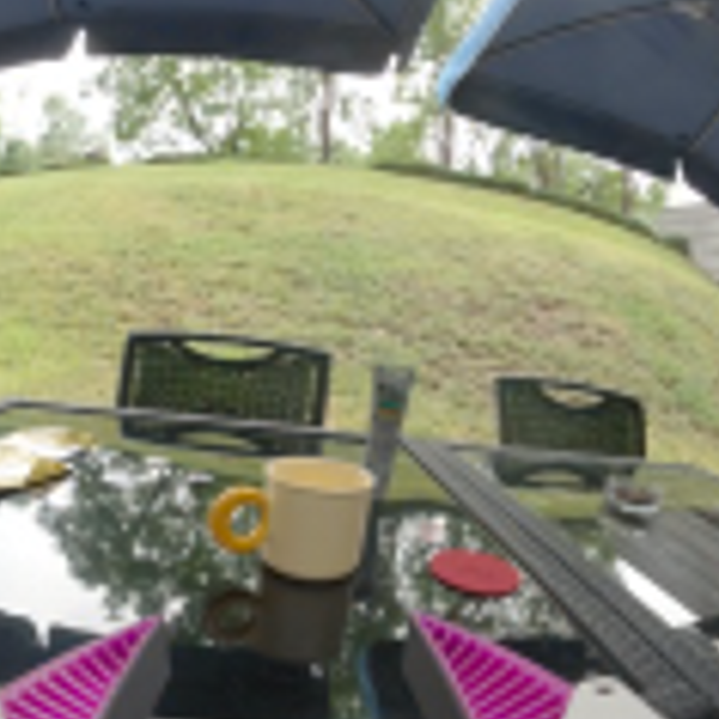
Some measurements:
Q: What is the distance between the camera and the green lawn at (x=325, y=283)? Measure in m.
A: 4.04 m, roughly.
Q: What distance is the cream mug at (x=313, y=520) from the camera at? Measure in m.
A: I'd estimate 0.38 m.
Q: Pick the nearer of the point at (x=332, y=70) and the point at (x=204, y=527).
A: That's the point at (x=204, y=527).
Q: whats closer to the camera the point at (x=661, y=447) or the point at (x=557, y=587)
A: The nearer one is the point at (x=557, y=587).
